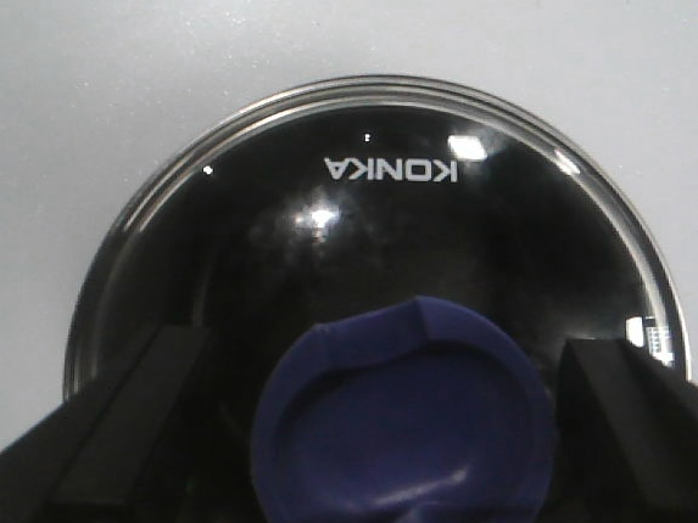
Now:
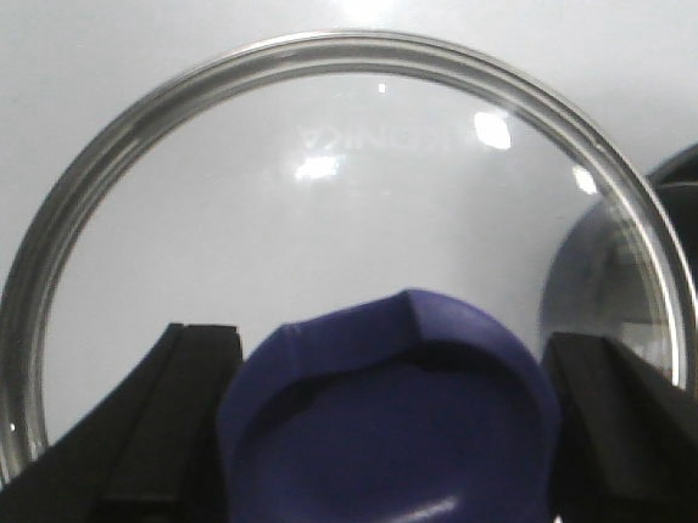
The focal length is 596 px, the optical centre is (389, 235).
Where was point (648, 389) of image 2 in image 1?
on the gripper
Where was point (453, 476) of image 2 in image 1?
moved
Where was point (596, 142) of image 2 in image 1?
moved
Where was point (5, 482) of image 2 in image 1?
out of view
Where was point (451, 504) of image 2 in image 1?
moved
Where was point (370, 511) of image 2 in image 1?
moved
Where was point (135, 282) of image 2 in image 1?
out of view
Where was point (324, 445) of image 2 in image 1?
moved
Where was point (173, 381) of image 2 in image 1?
on the gripper
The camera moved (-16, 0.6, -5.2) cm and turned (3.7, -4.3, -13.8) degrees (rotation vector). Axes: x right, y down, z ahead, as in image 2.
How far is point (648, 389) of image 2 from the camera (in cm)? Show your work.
Same point in image 1: it moves with the camera, so can't triangulate
Depth by eye: about 8.9 cm
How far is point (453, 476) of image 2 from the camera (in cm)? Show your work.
Same point in image 1: it moved, so can't triangulate
Depth by eye: about 9.2 cm
